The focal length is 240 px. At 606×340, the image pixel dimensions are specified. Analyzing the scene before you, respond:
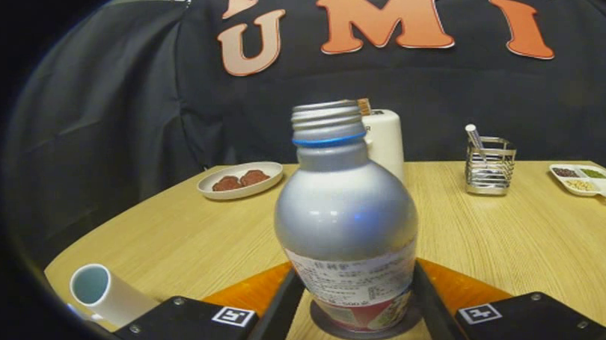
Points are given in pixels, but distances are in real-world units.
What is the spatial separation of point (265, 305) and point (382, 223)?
0.069 metres

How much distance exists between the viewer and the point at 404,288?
10.8 centimetres

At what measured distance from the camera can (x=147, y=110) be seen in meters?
0.728

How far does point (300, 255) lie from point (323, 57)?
0.672 meters

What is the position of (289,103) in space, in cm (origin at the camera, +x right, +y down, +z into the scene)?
(-4.8, -23.4, 73.1)

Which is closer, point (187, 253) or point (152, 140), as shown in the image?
point (187, 253)

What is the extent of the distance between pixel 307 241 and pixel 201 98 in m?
0.849

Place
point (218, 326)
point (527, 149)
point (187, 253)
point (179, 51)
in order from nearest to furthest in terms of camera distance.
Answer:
point (218, 326), point (187, 253), point (527, 149), point (179, 51)

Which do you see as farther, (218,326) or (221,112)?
(221,112)

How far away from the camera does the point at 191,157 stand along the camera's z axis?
81.9 cm

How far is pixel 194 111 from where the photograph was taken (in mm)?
786

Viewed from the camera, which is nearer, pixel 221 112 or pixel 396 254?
pixel 396 254

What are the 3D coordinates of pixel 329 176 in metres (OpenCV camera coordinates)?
(0.010, 0.003, 0.096)

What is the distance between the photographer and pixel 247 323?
2.95 inches

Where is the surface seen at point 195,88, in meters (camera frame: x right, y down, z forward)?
(-0.393, -0.327, 0.767)

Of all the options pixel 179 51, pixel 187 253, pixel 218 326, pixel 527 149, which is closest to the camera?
pixel 218 326

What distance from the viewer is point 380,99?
24.17 inches

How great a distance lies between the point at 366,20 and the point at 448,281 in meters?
0.699

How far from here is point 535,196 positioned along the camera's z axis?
272 mm

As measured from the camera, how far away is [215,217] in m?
0.422

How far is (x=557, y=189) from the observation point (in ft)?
0.855

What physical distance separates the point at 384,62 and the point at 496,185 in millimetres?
458

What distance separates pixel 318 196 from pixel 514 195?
402 mm
